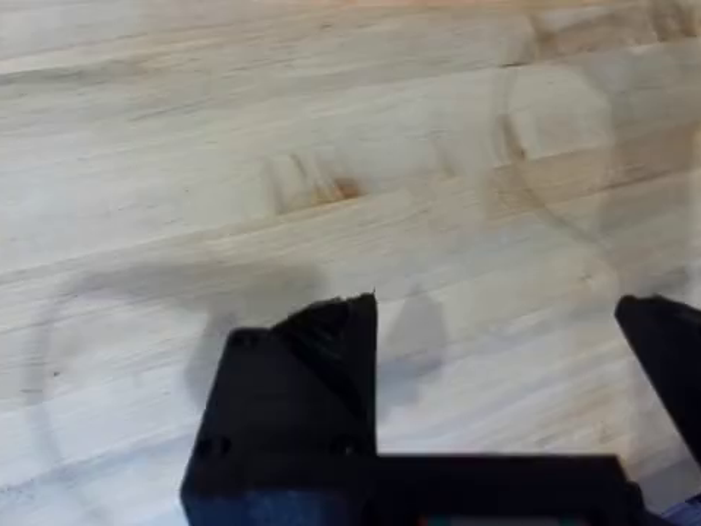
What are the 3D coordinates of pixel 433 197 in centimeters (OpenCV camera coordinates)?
(7.2, -5.7, 46.1)

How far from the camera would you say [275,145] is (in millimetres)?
431

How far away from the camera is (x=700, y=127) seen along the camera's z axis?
0.544 metres

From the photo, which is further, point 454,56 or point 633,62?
point 633,62

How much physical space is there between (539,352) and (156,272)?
1.089ft

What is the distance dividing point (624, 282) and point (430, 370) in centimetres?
21.8

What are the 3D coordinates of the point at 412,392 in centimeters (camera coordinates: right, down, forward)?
(5.2, 10.8, 44.2)

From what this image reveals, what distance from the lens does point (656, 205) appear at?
52.2cm

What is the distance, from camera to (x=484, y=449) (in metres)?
0.455

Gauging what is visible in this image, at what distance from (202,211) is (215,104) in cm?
8.5

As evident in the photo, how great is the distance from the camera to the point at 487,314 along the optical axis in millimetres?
465

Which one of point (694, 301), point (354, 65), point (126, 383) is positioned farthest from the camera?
point (694, 301)

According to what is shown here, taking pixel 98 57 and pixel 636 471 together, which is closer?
pixel 98 57

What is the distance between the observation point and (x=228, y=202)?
0.418 m

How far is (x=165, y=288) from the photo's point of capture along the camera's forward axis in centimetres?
40.2

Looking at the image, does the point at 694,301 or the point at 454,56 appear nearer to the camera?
the point at 454,56

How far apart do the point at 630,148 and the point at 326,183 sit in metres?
0.313

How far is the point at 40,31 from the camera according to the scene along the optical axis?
39.6 centimetres

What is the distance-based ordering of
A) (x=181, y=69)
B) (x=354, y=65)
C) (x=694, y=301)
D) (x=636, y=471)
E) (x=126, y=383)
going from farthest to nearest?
1. (x=694, y=301)
2. (x=636, y=471)
3. (x=354, y=65)
4. (x=181, y=69)
5. (x=126, y=383)

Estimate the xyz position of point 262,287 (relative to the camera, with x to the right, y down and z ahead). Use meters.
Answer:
(-0.068, 0.019, 0.419)

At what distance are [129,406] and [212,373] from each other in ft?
0.199

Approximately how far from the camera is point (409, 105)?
0.463 metres

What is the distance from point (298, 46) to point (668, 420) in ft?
1.607
